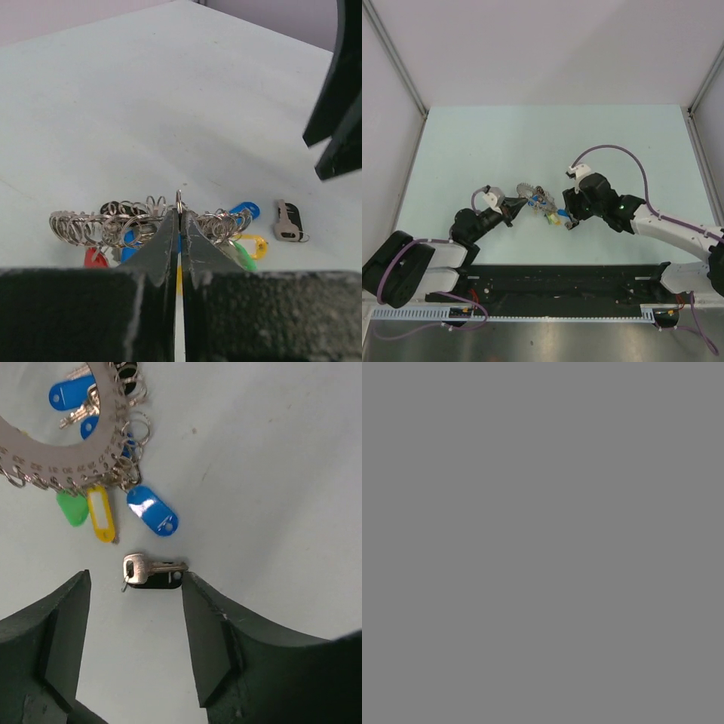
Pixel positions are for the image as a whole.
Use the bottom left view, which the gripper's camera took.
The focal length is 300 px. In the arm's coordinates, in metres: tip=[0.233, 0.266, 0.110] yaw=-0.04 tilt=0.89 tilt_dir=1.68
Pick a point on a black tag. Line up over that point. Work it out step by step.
Black tag: at (154, 581)
Spot straight below the gripper: (157, 564)
Error right in the picture ≈ -0.003 m
Error up in the picture ≈ -0.015 m
Picture right, in the arm's axes = (cos(yaw), sin(yaw)) = (cos(-0.04), sin(-0.04)) = (0.999, -0.040)
Picture up, in the arm's axes = (-sin(yaw), cos(yaw)) = (0.040, 0.999)
Move = error right · picture right + error up · picture up = -0.003 · (0.999, -0.040) + (-0.015) · (0.040, 0.999) = (-0.004, -0.015) m
Goal = tip + move = (0.233, 0.266) + (-0.004, -0.015) = (0.229, 0.251) m
Length of the move = √((-0.004)² + (-0.015)²) = 0.016 m
Already lined up (within 0.02 m)? 0.016 < 0.02, so yes
